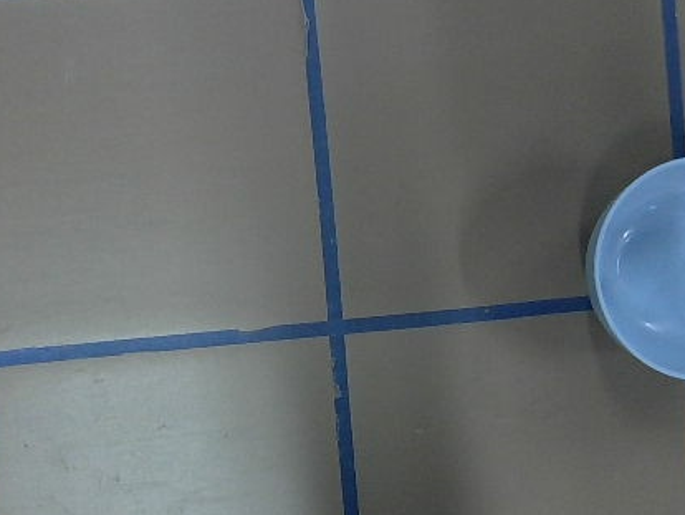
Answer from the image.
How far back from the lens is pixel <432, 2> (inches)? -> It's roughly 20.5 in from the lens.
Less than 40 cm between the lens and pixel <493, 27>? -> No.
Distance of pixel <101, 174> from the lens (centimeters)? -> Depth: 49.0 cm.
